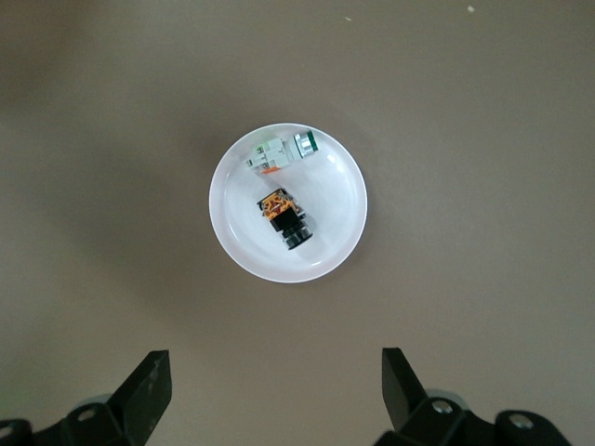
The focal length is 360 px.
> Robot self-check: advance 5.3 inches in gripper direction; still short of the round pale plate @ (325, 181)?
Yes
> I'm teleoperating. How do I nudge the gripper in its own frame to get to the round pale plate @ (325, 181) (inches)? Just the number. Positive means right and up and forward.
[1.7, 3.1, 10.4]
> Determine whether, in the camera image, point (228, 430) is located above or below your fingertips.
Below
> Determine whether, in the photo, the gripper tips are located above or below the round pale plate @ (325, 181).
Below
